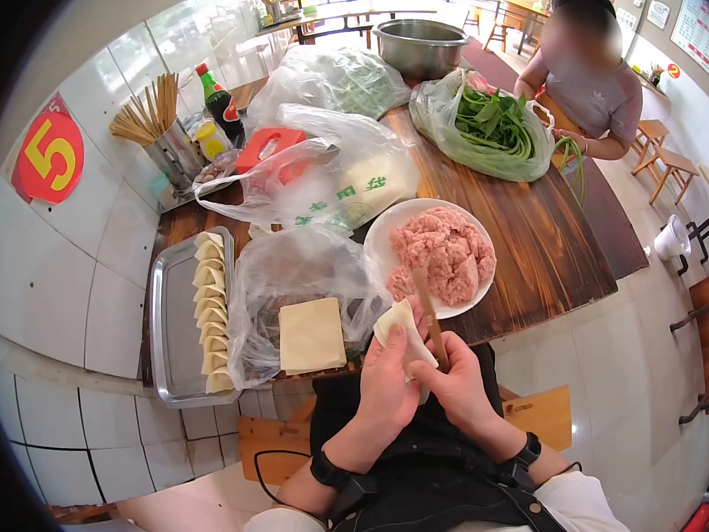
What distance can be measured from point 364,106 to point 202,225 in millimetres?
447

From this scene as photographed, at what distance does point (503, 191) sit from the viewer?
45.9 cm

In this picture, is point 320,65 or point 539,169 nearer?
point 539,169

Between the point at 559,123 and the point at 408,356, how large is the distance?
98.0 centimetres

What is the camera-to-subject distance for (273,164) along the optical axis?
425 millimetres

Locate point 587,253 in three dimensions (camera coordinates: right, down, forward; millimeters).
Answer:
(446, -26, 383)

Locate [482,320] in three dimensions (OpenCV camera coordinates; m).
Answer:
(0.188, 0.081, 0.366)

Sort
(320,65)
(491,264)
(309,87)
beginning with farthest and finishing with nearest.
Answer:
(320,65)
(309,87)
(491,264)

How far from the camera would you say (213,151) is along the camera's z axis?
568 mm

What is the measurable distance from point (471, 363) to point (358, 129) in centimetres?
30.5

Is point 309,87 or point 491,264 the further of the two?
point 309,87

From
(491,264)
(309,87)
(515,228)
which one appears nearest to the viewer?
(491,264)

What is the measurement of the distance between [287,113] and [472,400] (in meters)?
0.351

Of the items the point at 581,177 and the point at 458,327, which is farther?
the point at 581,177

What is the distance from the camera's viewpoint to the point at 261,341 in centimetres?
39.1

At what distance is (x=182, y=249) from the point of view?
1.579 feet

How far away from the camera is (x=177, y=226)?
1.755 ft

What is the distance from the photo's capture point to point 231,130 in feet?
2.072

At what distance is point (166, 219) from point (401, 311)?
1.983 feet

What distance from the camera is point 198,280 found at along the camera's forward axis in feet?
1.334

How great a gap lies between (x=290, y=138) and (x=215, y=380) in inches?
17.72

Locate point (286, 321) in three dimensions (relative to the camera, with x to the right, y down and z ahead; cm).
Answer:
(-10.2, 8.1, 39.0)

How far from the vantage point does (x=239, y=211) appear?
0.338 meters
